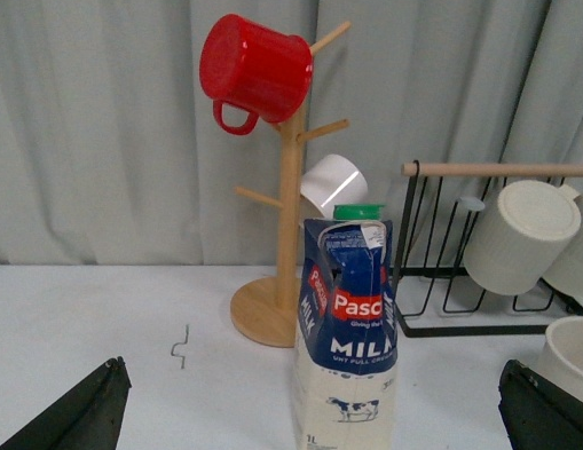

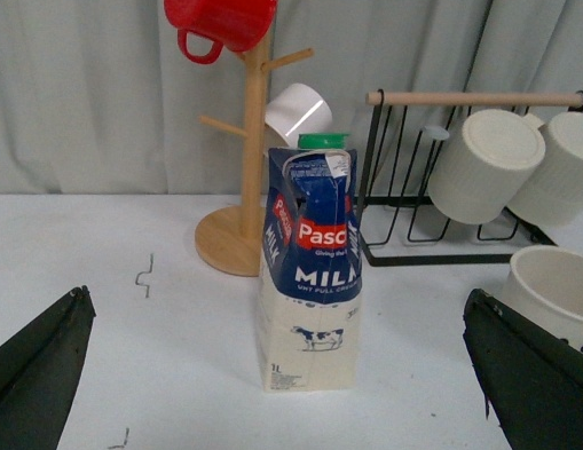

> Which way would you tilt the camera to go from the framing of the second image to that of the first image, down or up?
up
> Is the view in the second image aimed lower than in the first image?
yes
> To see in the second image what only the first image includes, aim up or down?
up
